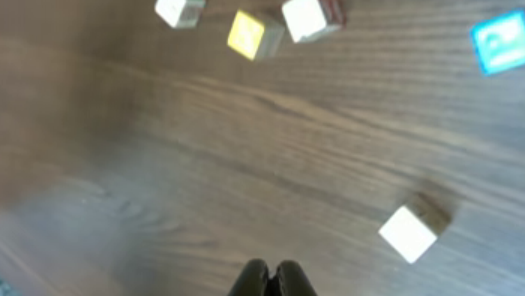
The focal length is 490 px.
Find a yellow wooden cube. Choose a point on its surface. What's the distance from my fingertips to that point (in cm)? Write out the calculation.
Where the fingertips would meet: at (269, 286), depth ≈ 9.5 cm
Yellow wooden cube: at (255, 35), depth ≈ 38.3 cm
Ahead = object depth − fingertip depth = 38.3 − 9.5 = 28.8 cm
Right of the fingertips ≈ -1.1 cm
Down from the fingertips ≈ -9.2 cm
Straight-line distance = √(ahead² + right² + down²) = √(28.8² + (-1.1)² + (-9.2)²) = 30.3 cm
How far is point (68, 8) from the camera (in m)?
0.587
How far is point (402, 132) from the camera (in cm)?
35.3
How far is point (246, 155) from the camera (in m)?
0.448
